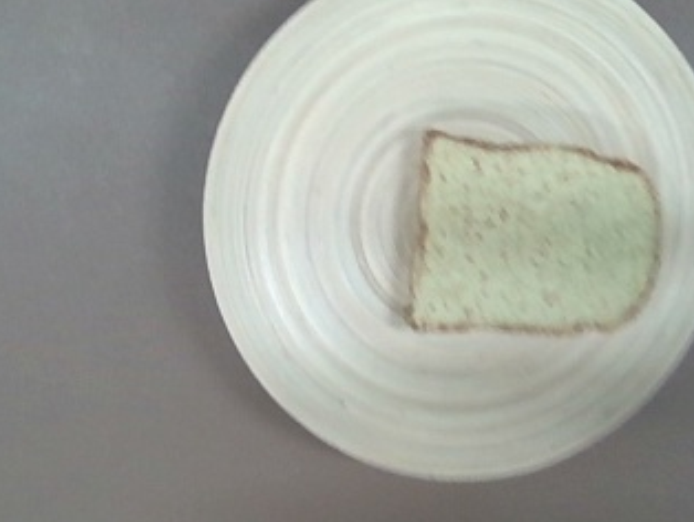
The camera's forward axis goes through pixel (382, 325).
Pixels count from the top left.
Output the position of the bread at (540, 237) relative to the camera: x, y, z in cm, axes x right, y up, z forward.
(9.2, 5.1, 50.0)

